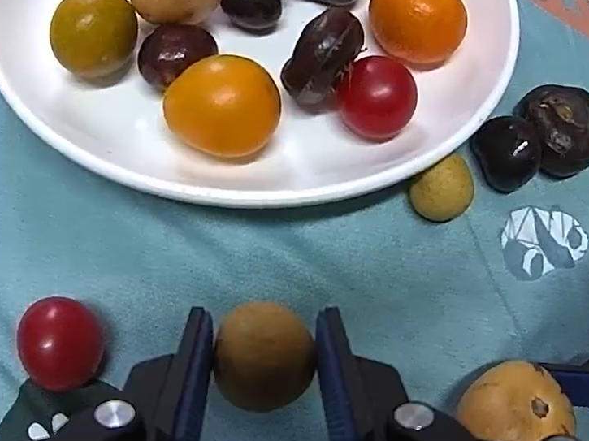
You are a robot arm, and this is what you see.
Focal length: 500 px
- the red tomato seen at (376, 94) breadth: 3 centimetres
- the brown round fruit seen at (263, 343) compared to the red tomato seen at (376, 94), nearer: the brown round fruit
